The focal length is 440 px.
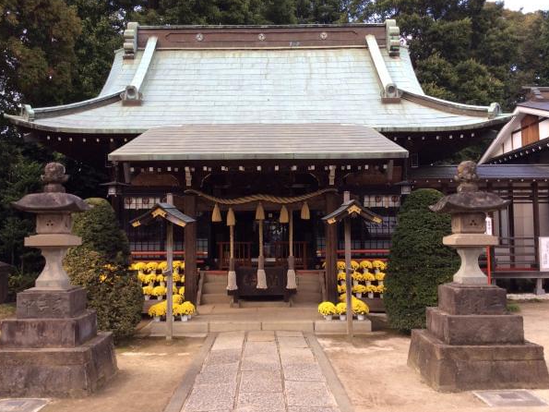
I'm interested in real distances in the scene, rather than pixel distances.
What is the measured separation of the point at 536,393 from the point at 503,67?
26535 millimetres

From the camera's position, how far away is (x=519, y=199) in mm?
13495

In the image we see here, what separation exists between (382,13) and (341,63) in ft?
51.2

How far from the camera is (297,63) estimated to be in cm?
1539

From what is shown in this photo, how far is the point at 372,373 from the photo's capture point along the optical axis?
630cm

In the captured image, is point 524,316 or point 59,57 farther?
point 59,57

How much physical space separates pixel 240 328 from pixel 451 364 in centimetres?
461

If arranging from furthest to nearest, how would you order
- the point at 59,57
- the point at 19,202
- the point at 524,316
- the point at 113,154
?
the point at 59,57 → the point at 524,316 → the point at 113,154 → the point at 19,202

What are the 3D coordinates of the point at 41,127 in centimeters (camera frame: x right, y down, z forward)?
(-564, -189, 1064)

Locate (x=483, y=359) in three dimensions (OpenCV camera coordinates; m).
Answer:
(2.65, 1.95, 5.54)

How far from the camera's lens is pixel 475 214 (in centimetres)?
619

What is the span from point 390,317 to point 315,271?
3589mm

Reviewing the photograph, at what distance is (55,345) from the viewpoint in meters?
5.60

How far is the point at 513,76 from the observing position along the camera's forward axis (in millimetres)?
31086

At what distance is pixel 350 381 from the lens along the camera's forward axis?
5968 millimetres

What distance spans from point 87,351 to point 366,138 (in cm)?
720

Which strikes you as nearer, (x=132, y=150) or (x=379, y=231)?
(x=132, y=150)

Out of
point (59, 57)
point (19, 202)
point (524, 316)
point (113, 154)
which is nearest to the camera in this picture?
point (19, 202)

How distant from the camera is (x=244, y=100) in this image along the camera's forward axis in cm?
1353

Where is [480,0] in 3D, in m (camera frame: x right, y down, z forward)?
(12.91, -12.88, 27.65)

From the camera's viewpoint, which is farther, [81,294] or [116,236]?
[116,236]

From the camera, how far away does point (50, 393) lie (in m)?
5.39

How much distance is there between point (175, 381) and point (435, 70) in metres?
23.6
